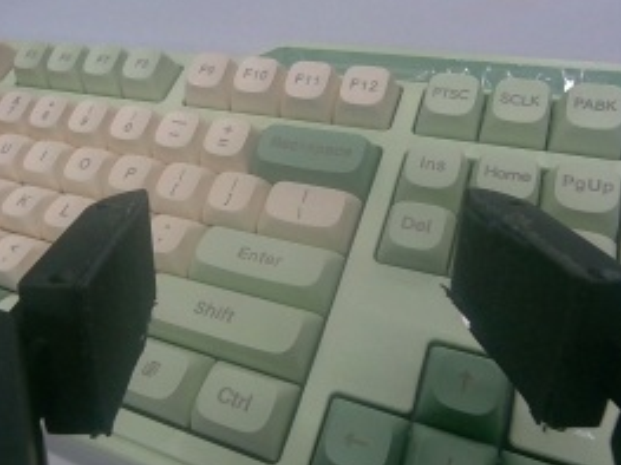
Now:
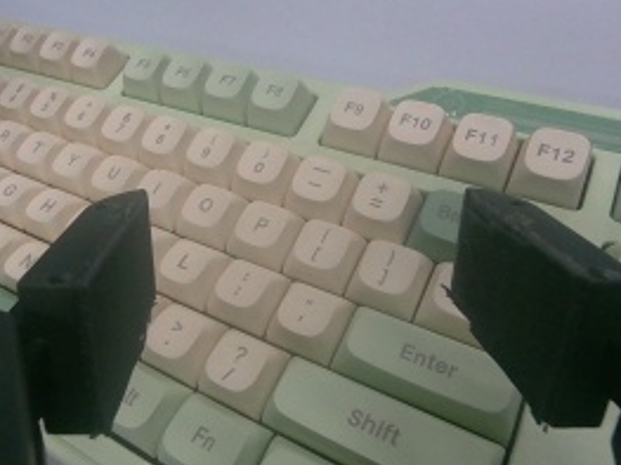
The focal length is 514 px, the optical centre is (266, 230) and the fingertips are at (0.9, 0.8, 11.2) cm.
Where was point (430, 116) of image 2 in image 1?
[267, 69]
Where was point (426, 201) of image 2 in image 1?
[262, 135]
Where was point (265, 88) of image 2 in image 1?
[134, 62]
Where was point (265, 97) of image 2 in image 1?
[134, 70]
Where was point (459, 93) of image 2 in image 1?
[299, 50]
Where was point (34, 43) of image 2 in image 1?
out of view
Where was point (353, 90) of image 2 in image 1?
[205, 55]
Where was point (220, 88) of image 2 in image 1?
[97, 67]
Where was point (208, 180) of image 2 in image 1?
[87, 143]
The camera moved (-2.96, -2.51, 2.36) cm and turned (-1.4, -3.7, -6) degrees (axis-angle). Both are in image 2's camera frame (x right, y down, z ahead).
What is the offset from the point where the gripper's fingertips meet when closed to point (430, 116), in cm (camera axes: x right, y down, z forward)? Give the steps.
In image 1: (267, 69)
Lens distortion: small
Corrected for the turn = (267, 69) rotated by (1.4, 3.7, 6) degrees = (318, 57)
Parallax in x = 318 - 430 = -112 px
Pixels from centre = 318 - 266 = 52 px
Depth = (focal length * move right - pixels from centre * move ahead) / parallax = (514 * (-2.96) - 52 * 2.36) / (-112) = (-1521.44 - 122.72) / (-112) = -1644.16 / (-112) = 14.7 cm
Right of the camera = (x - centre x) * depth / focal length = (430 - 266) * 14.7 / 514 = 4.7 cm
Down from the camera = (y - centre y) * depth / focal length = (116 - 230) * 14.7 / 514 = -3.3 cm
From the fingertips = (right, down, depth) - fingertips = (4.7, -3.3, 14.7) - (0.9, 0.8, 11.2) = (3.8, -4.1, 3.5) cm
If I closed now, would that point be between the fingertips? no
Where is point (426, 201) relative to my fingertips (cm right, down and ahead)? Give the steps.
In image 1: (262, 135)
Lens distortion: small
Corrected for the turn = (262, 135) rotated by (1.4, 3.7, 6) degrees = (306, 124)
Parallax in x = 306 - 426 = -120 px
Pixels from centre = 306 - 266 = 40 px
Depth = (focal length * move right - pixels from centre * move ahead) / parallax = (514 * (-2.96) - 40 * 2.36) / (-120) = (-1521.44 - 94.4) / (-120) = -1615.84 / (-120) = 13.5 cm
Right of the camera = (x - centre x) * depth / focal length = (426 - 266) * 13.5 / 514 = 4.2 cm
Down from the camera = (y - centre y) * depth / focal length = (201 - 230) * 13.5 / 514 = -0.8 cm
From the fingertips = (right, down, depth) - fingertips = (4.2, -0.8, 13.5) - (0.9, 0.8, 11.2) = (3.3, -1.6, 2.3) cm
If I closed now, would that point be between the fingertips? no
